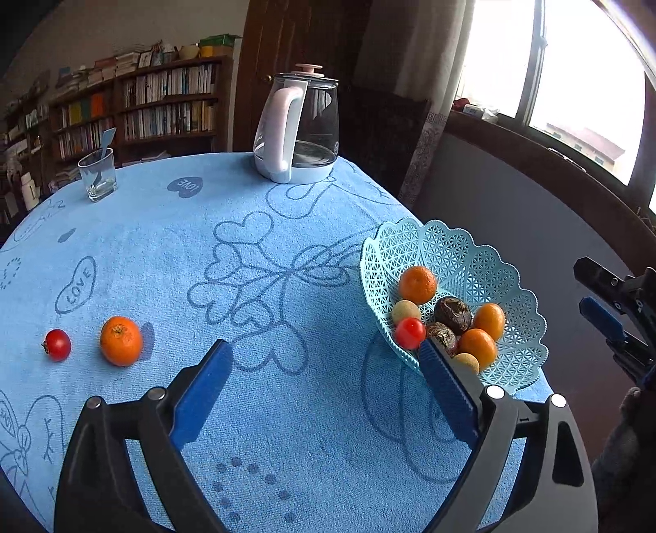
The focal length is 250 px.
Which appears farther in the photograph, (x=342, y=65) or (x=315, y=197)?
(x=342, y=65)

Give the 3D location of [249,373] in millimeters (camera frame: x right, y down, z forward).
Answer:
(-56, 76, 170)

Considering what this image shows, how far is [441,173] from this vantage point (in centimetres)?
94.9

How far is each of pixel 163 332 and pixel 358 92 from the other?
153.3cm

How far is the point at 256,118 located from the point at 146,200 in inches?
61.77

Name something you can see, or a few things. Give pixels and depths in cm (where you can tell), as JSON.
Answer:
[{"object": "red tomato", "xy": [409, 333], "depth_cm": 18.8}, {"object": "small tomato", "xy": [58, 345]}, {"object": "drinking glass", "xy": [97, 174]}, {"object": "white handle", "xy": [279, 130], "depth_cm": 29.3}, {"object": "light-blue lattice fruit basket", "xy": [484, 263], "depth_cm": 26.8}]

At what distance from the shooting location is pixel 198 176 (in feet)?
1.227

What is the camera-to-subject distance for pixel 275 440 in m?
0.137

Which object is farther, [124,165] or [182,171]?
[124,165]

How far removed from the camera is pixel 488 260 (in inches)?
10.41

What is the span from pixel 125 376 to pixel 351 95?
1.633 m

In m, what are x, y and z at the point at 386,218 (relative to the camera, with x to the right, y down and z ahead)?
(0.091, -0.077, 0.361)

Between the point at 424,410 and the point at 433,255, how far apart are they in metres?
0.181

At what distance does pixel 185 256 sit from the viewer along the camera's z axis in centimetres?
24.0

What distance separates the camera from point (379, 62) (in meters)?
1.010

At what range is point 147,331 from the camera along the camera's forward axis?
17.1 cm

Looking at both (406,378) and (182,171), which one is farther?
(182,171)

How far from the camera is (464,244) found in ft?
0.910
